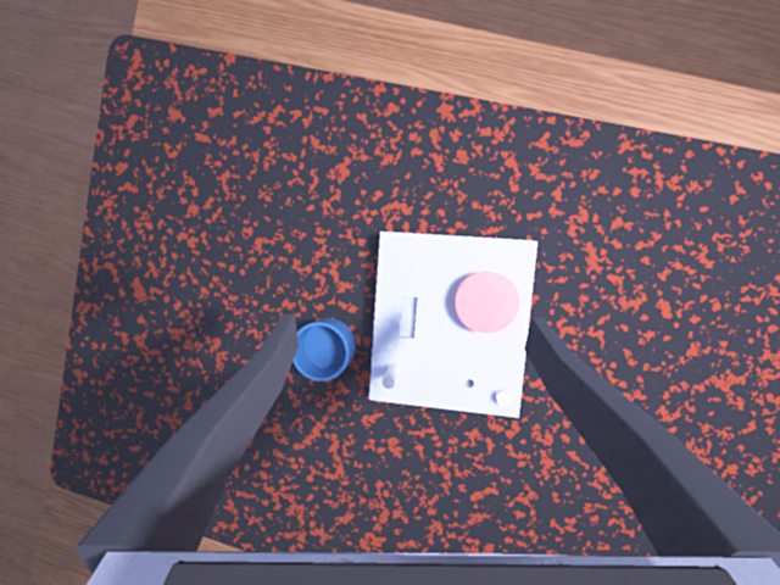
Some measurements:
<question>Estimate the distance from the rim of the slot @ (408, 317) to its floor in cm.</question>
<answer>0.5</answer>
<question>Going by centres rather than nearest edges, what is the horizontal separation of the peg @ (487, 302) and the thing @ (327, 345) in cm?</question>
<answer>12.0</answer>
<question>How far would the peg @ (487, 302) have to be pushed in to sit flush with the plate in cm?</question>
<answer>1.1</answer>
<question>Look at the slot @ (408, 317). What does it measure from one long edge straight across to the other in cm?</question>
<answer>1.1</answer>
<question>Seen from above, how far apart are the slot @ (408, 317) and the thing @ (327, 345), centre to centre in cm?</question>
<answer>6.7</answer>
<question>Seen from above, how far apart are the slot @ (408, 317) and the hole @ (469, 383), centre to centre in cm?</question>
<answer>6.2</answer>
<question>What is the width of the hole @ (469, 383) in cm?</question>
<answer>0.7</answer>
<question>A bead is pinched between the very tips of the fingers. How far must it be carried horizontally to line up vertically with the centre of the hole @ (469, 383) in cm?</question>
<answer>6.3</answer>
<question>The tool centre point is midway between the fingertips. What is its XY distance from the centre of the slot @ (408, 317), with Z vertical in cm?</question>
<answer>1.3</answer>
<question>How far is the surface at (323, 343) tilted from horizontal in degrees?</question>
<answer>0</answer>
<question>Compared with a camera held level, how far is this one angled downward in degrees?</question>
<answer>81</answer>
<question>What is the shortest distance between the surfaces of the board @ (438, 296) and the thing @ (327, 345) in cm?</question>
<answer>1.6</answer>
